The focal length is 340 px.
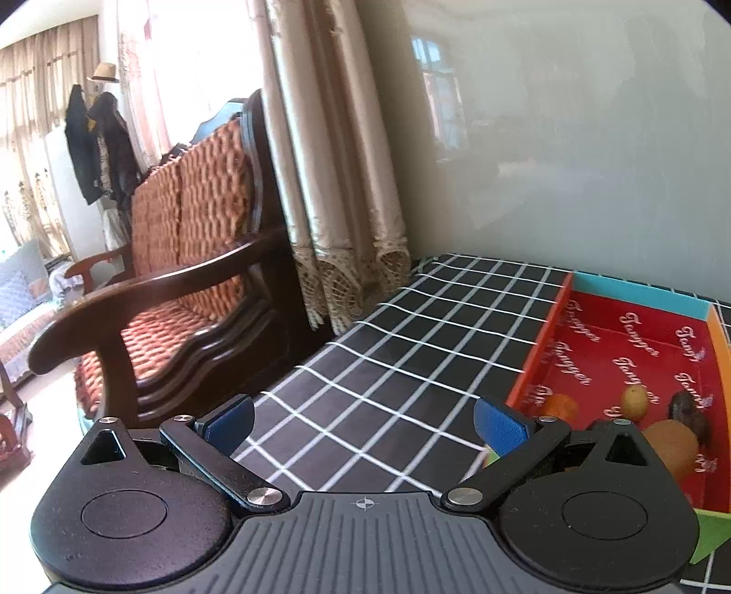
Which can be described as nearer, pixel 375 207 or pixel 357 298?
pixel 375 207

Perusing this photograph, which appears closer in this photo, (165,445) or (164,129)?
(165,445)

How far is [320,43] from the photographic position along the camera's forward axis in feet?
1.460

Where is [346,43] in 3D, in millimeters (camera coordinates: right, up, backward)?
(-30, 447, -429)

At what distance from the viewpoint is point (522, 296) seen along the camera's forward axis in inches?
15.24

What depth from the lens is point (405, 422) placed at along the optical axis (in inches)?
10.07

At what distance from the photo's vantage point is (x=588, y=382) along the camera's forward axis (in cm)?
24.1

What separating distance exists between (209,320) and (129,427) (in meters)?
0.452

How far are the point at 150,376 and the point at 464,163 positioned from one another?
2.274 feet

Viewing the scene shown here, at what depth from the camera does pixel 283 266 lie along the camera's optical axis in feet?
2.224

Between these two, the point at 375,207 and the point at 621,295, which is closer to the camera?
the point at 621,295

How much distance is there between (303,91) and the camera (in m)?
0.461

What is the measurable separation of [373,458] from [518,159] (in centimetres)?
45.2

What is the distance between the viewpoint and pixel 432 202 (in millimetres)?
571

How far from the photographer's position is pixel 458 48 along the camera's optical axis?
15.71 inches

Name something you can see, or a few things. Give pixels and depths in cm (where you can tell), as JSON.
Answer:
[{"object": "dark fruit", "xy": [690, 411]}, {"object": "black checked tablecloth", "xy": [410, 347], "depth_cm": 34.2}, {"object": "orange cushion", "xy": [213, 196], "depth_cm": 76.2}, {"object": "yellow fruit", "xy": [634, 400], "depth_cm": 18.5}, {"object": "large orange fruit", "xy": [672, 445]}, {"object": "tangerine", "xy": [560, 405], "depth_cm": 19.5}]

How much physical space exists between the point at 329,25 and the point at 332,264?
437 millimetres

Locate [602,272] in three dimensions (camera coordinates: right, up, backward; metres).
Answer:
(0.354, 0.064, -0.417)
